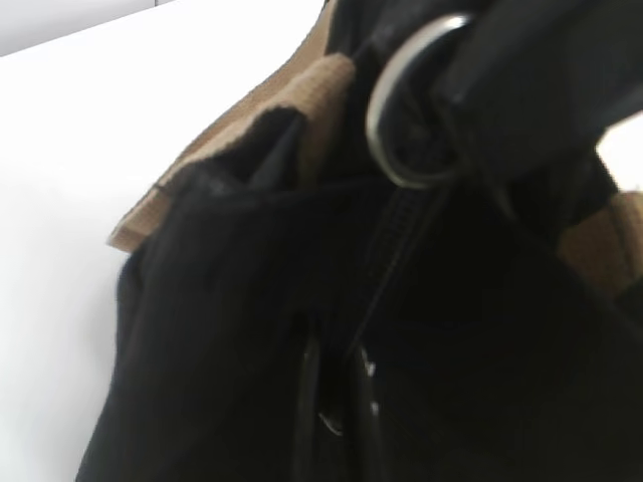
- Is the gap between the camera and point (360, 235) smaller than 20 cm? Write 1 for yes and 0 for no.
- 1
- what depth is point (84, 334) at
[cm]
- It's roughly 23.7 cm from the lens.
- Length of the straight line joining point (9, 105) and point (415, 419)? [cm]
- Around 32.3 cm, point to point.
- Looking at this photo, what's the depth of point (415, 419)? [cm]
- Somewhere near 7.7 cm.
